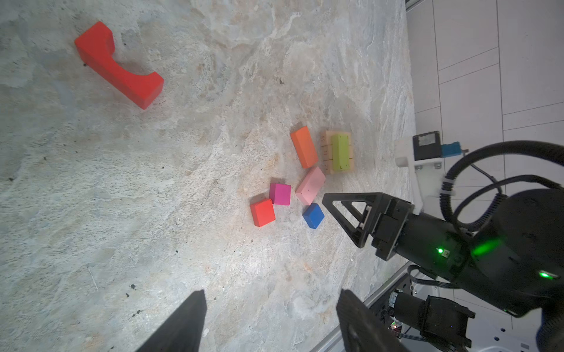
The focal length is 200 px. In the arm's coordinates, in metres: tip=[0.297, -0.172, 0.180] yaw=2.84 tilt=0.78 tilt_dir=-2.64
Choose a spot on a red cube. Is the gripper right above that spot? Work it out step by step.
Red cube: pixel (261, 209)
Spot straight below the gripper: (187, 241)
Gap right in the picture ≈ 0.092 m
Gap up in the picture ≈ 0.033 m
Picture right, in the arm's axes = (cos(yaw), sin(yaw)) = (cos(2.84), sin(2.84)) = (-0.955, 0.297)
Picture up, in the arm's axes = (-sin(yaw), cos(yaw)) = (-0.297, -0.955)
Move = gap right × picture right + gap up × picture up = 0.092 × (-0.955, 0.297) + 0.033 × (-0.297, -0.955) = (-0.098, -0.004) m
New position = tip + move = (0.297, -0.172) + (-0.098, -0.004) = (0.199, -0.176) m
Length of the move = √((-0.098)² + (-0.004)²) = 0.098 m
Lined up (within 0.02 m)? 0.098 ≥ 0.02, so no
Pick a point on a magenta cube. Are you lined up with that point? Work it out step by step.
Magenta cube: pixel (280, 191)
Spot straight below the gripper: (187, 241)
Gap right in the picture ≈ 0.125 m
Gap up in the picture ≈ 0.058 m
Picture right, in the arm's axes = (cos(yaw), sin(yaw)) = (cos(2.84), sin(2.84)) = (-0.955, 0.297)
Picture up, in the arm's axes = (-sin(yaw), cos(yaw)) = (-0.297, -0.955)
Move = gap right × picture right + gap up × picture up = 0.125 × (-0.955, 0.297) + 0.058 × (-0.297, -0.955) = (-0.137, -0.018) m
New position = tip + move = (0.297, -0.172) + (-0.137, -0.018) = (0.160, -0.190) m
Length of the move = √((-0.137)² + (-0.018)²) = 0.138 m
Lined up (within 0.02 m)? 0.138 ≥ 0.02, so no
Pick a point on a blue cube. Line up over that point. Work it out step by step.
Blue cube: pixel (314, 215)
Spot straight below the gripper: (187, 241)
Gap right in the picture ≈ 0.198 m
Gap up in the picture ≈ 0.021 m
Picture right, in the arm's axes = (cos(yaw), sin(yaw)) = (cos(2.84), sin(2.84)) = (-0.955, 0.297)
Picture up, in the arm's axes = (-sin(yaw), cos(yaw)) = (-0.297, -0.955)
Move = gap right × picture right + gap up × picture up = 0.198 × (-0.955, 0.297) + 0.021 × (-0.297, -0.955) = (-0.195, 0.039) m
New position = tip + move = (0.297, -0.172) + (-0.195, 0.039) = (0.102, -0.133) m
Length of the move = √((-0.195)² + 0.039²) = 0.199 m
Lined up already (within 0.02 m)? 0.199 ≥ 0.02, so no
